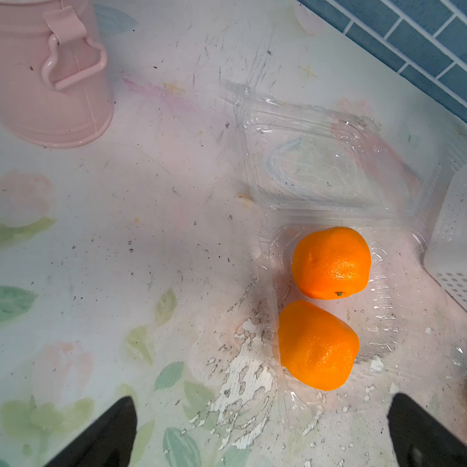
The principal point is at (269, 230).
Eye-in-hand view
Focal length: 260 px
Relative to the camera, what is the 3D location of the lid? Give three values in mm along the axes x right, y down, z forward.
(74, -107, 340)
